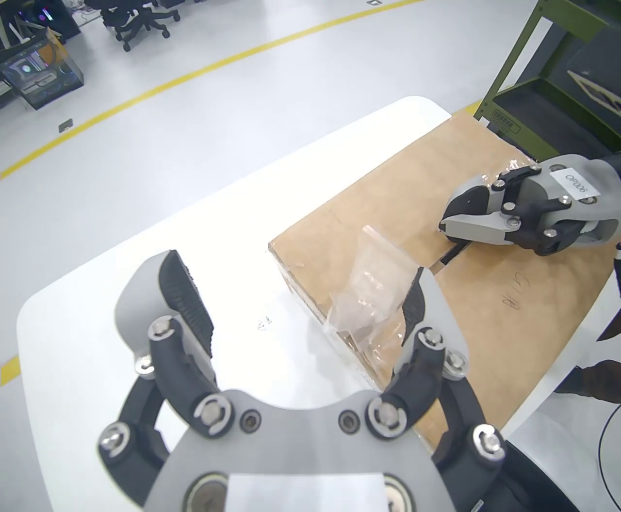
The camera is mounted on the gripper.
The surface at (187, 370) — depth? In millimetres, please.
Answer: The surface at (187, 370) sits about 67 millimetres away.
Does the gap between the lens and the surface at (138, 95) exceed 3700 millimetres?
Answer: No.
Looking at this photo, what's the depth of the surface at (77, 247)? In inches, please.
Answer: Somewhere near 44.3 inches.
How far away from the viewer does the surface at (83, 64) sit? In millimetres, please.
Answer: Roughly 1907 millimetres.
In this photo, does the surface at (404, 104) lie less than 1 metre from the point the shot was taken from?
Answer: Yes.
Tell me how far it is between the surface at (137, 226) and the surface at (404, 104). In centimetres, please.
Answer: My estimate is 126.4 centimetres.
